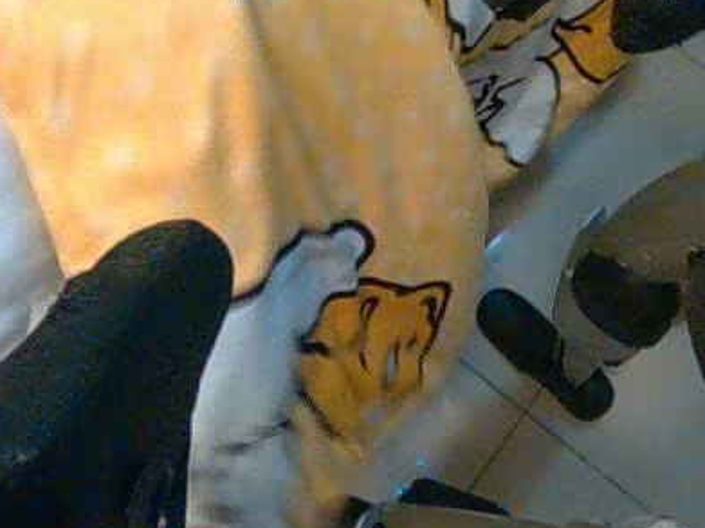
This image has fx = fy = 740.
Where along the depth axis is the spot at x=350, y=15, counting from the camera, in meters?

roughly 0.324 meters

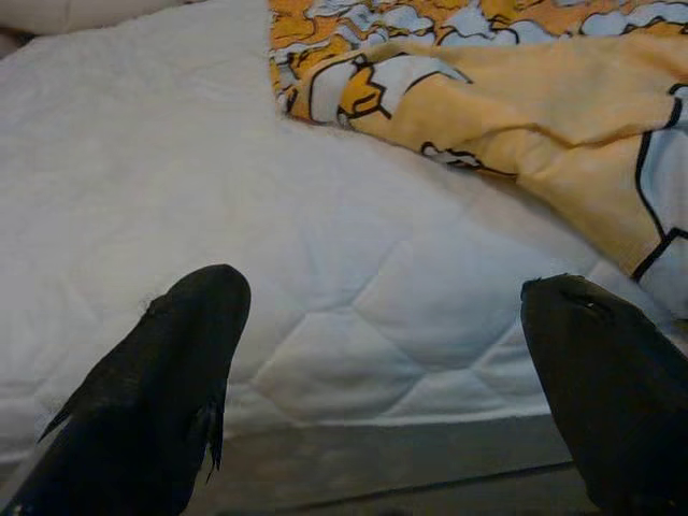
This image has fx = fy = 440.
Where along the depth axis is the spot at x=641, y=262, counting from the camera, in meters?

roughly 0.332 meters

